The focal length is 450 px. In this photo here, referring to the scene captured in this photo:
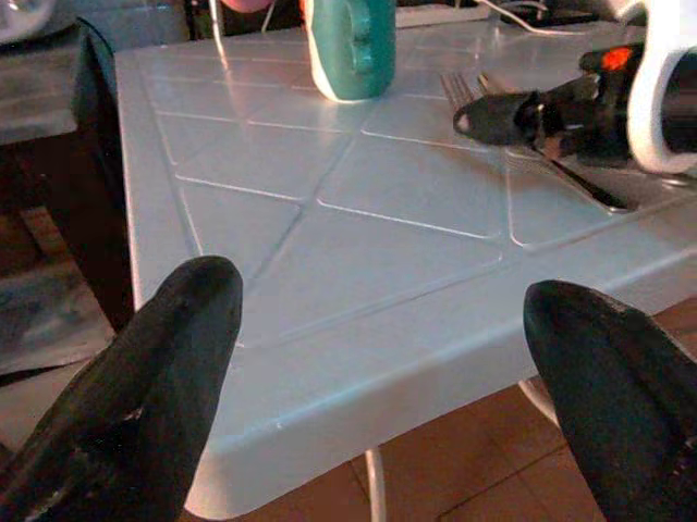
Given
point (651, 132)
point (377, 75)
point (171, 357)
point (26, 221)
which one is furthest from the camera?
point (26, 221)

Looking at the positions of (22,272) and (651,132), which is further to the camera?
(22,272)

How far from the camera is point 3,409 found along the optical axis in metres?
0.765

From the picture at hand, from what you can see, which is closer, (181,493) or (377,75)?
(181,493)

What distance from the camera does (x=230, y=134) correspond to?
0.349 metres

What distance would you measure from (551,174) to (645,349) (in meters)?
0.225

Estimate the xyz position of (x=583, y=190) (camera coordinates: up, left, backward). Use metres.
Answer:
(0.041, -0.131, -0.251)

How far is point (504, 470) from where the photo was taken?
818 mm

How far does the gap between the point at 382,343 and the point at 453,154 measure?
0.576ft

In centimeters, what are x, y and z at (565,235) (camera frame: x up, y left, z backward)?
(1.3, -10.5, -21.9)

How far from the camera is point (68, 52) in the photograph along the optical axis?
25.23 inches

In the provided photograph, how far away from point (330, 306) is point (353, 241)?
4.7 cm

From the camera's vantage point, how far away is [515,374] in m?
0.189

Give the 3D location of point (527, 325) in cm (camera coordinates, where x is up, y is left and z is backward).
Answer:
(-1.4, -3.9, -9.9)

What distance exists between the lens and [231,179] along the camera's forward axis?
0.926ft

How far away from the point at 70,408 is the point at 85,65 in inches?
28.78

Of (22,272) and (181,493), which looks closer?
(181,493)

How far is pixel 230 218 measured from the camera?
0.799 ft

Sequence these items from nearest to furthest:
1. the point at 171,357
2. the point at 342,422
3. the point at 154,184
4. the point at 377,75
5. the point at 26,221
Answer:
the point at 171,357, the point at 342,422, the point at 154,184, the point at 377,75, the point at 26,221

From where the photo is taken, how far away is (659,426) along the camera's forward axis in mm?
60

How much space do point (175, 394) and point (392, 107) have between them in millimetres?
358

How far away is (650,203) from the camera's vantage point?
0.775 ft

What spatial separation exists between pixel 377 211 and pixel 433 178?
0.051 m
